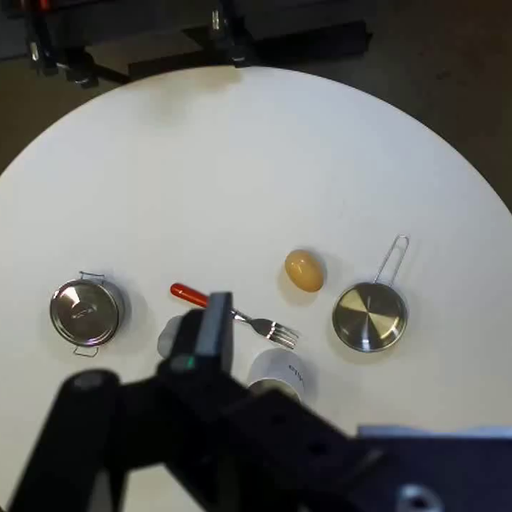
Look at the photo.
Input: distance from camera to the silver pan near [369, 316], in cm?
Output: about 69.8 cm
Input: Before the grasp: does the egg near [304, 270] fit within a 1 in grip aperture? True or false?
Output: false
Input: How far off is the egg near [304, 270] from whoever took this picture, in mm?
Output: about 675 mm
